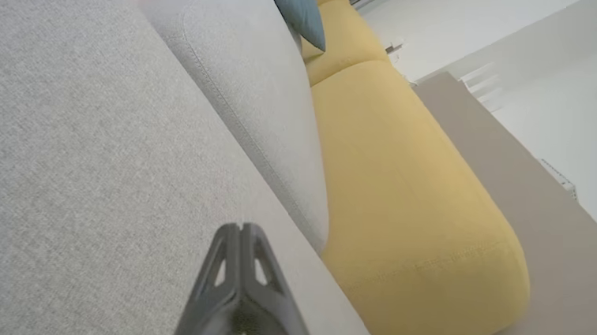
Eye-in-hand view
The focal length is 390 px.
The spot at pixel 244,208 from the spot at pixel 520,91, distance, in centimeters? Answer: Somewhere around 200.8 cm.
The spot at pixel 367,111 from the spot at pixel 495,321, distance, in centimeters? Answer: Somewhere around 72.5 cm.
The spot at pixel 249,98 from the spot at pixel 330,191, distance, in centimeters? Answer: Somewhere around 46.3 cm.
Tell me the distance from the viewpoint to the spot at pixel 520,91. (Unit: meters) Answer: Maybe 2.009 m.
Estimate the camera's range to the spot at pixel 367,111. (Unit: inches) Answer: Roughly 52.1 in from the viewpoint.
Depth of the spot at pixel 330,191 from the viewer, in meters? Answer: The depth is 1.060 m.
